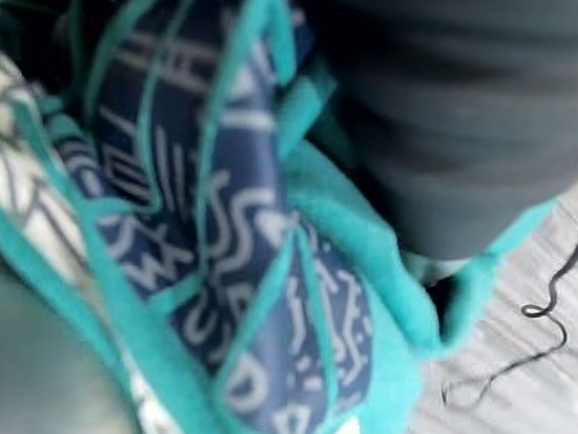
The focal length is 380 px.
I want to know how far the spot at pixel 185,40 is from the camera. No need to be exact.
8 cm
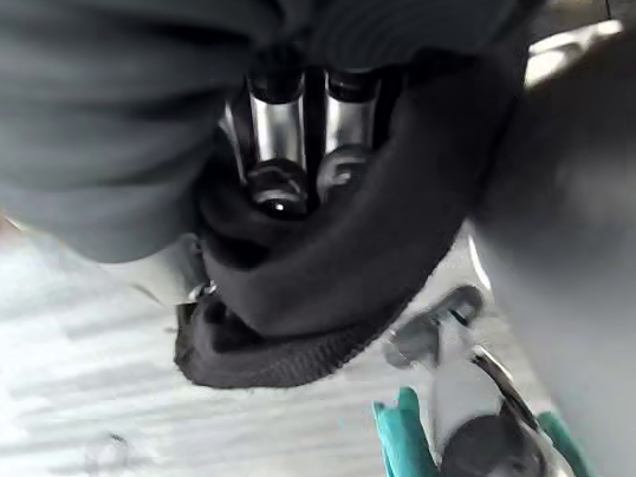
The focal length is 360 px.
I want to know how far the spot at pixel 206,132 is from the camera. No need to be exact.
8 cm
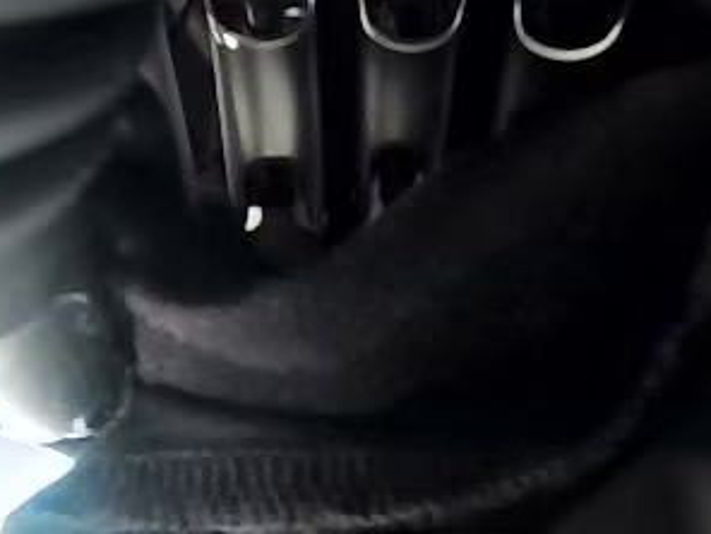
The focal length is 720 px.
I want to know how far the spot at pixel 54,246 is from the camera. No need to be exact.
9 cm
